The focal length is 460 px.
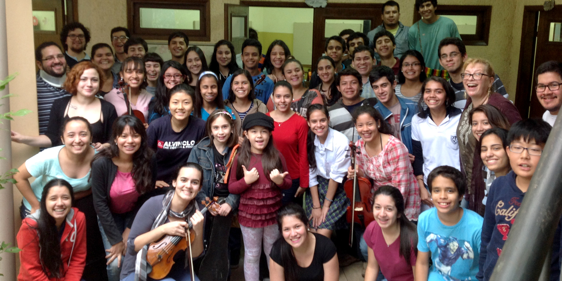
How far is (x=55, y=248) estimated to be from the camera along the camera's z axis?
250 centimetres

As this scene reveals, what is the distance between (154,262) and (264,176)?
841 mm

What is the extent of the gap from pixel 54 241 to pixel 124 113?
3.75 ft

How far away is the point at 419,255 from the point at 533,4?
4.43 metres

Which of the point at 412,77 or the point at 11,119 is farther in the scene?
the point at 412,77

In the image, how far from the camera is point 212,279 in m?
2.93

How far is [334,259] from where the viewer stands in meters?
2.59

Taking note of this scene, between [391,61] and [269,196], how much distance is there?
80.0 inches

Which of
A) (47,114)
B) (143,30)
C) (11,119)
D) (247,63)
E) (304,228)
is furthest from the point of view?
(143,30)

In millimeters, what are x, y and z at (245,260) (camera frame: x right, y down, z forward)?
(-232, 779, 3014)

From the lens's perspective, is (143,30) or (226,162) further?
(143,30)

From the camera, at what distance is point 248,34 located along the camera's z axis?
6230mm

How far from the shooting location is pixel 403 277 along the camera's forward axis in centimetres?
258

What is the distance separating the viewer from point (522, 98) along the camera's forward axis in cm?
583

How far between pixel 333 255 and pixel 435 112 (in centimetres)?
117

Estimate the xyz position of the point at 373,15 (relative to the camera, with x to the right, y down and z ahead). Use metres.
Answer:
(1.18, -1.59, 5.91)

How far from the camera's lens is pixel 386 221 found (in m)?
2.52

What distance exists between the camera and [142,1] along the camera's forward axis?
5.76 m

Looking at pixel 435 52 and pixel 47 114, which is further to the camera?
pixel 435 52

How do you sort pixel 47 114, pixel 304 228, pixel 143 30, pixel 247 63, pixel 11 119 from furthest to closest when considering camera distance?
pixel 143 30, pixel 247 63, pixel 47 114, pixel 304 228, pixel 11 119

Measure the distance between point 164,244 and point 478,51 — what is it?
4979mm

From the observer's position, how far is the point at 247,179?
9.29 feet

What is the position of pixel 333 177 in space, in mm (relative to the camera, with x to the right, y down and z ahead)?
(356, 254, 3170)
